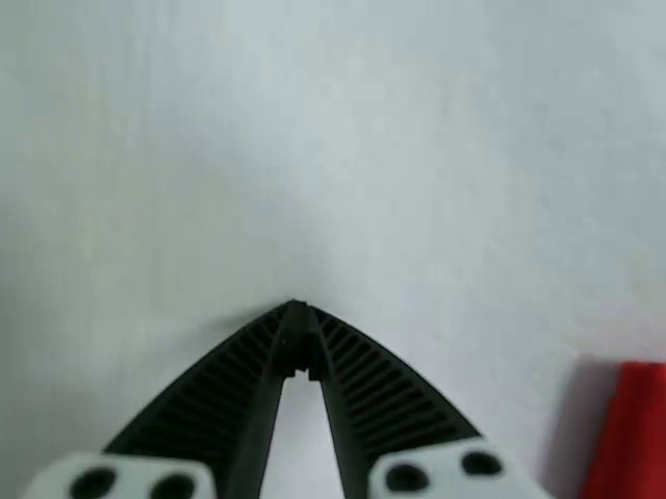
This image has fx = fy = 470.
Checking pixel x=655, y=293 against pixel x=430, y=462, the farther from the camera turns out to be pixel x=655, y=293.
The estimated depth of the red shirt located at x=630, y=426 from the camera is 132 millimeters.
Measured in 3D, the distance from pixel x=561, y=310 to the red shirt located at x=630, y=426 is 38 millimeters.
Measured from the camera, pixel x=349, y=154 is 122 millimeters away.
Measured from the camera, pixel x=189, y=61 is 116 millimeters away.
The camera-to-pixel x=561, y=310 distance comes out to 132 millimeters.
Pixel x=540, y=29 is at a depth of 118 millimeters.
